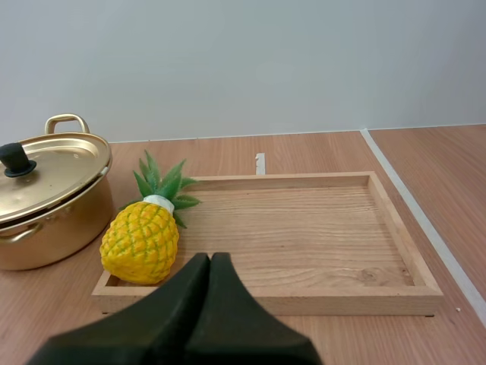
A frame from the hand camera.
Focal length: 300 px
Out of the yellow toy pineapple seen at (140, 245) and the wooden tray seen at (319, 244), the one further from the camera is the wooden tray.
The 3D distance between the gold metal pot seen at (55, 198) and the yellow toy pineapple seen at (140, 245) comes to 94 mm.
